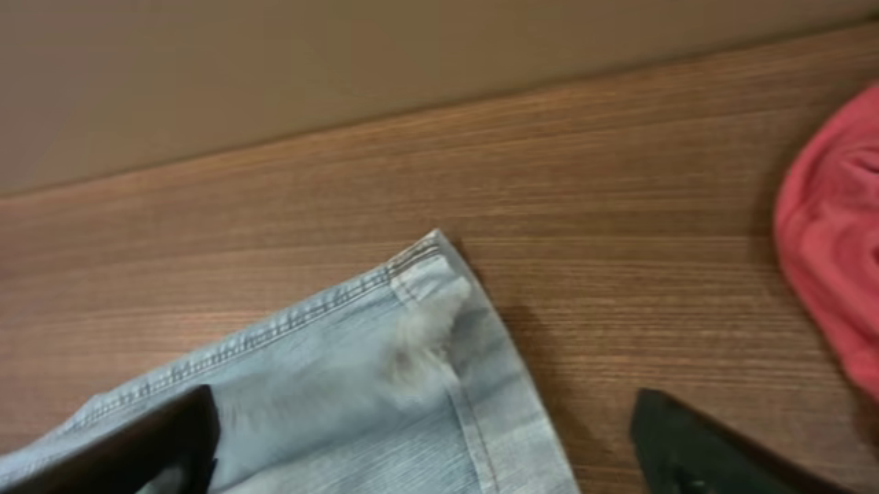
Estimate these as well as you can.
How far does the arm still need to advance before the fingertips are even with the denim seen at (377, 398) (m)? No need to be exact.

0.10 m or so.

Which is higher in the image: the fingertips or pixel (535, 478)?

The fingertips are higher in the image.

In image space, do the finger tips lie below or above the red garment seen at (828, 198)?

The finger tips appear below the red garment seen at (828, 198) in the picture.

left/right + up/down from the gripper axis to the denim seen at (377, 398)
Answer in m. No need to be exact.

Shift 0.03 m left and 0.09 m down.

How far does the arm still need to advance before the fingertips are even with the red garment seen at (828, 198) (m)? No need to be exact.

0.10 m or so.

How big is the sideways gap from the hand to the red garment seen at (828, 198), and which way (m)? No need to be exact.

That's 0.16 m right.

